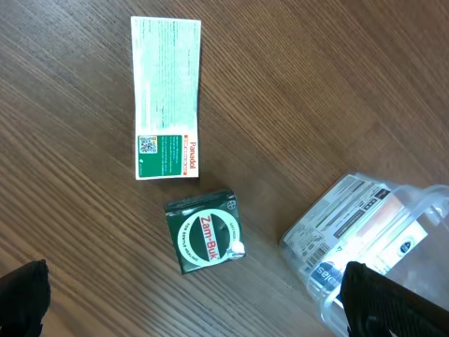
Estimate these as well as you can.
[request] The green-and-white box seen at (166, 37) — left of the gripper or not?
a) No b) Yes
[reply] b
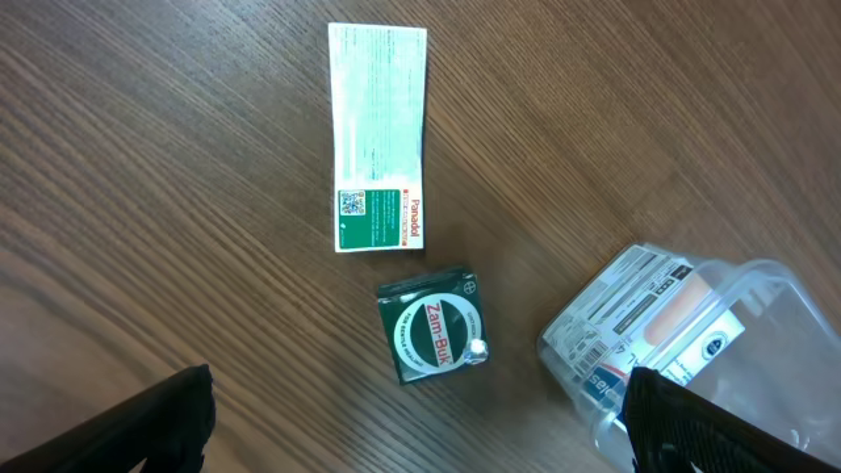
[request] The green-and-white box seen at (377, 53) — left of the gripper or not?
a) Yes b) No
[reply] a
